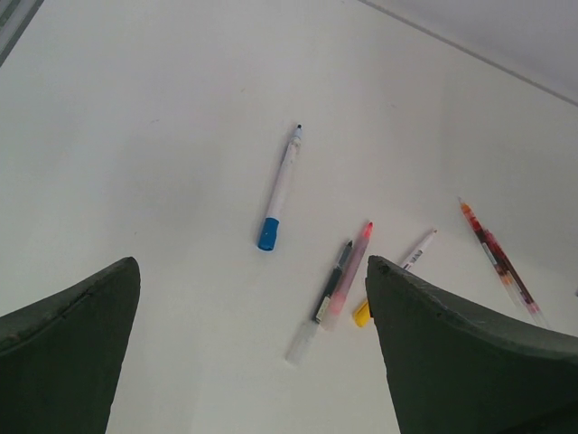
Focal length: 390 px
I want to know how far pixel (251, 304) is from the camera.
15.0 inches
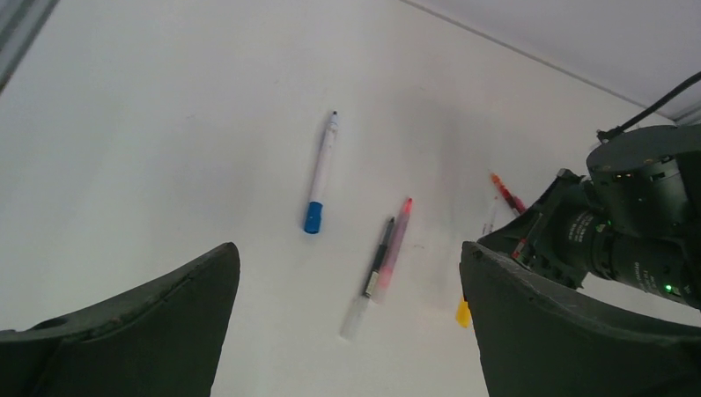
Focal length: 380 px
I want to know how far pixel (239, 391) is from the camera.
12.8 inches
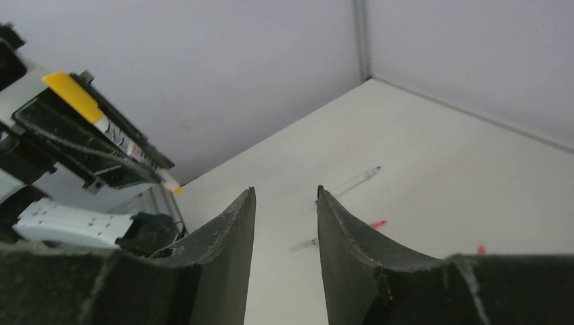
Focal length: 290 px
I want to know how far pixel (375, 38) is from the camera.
34.9 inches
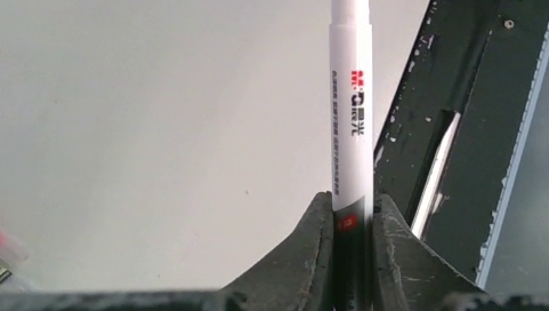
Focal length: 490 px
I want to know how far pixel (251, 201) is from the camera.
15.2 inches
